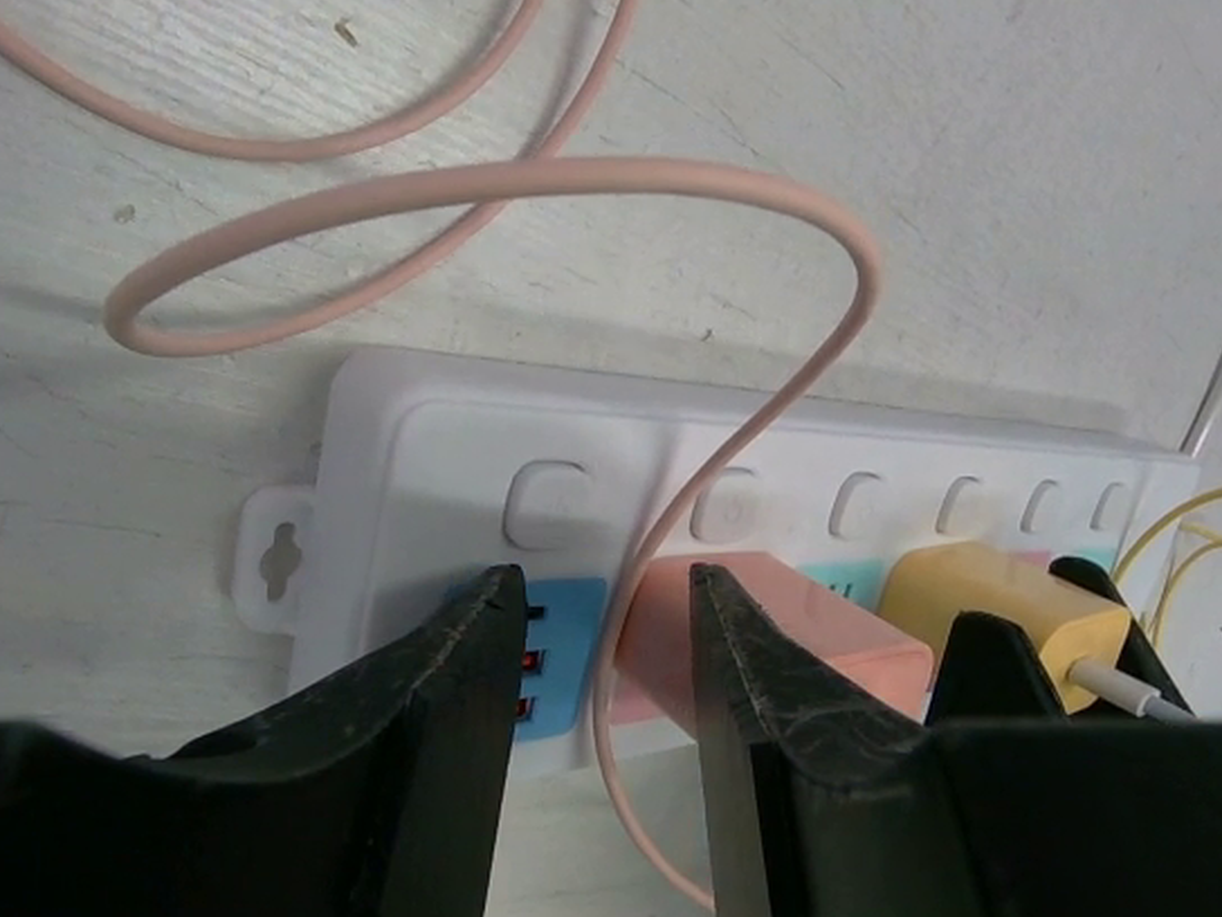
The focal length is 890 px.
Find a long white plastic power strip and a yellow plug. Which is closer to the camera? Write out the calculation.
Long white plastic power strip: pixel (463, 464), depth ≈ 13.9 cm
Yellow plug: pixel (937, 583), depth ≈ 21.2 cm
Comparison: 13.9 < 21.2
Closer to the camera: long white plastic power strip
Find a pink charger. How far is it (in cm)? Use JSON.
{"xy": [839, 632], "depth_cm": 15.9}
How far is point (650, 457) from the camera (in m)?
0.16
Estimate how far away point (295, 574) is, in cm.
16.1
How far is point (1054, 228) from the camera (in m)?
0.26
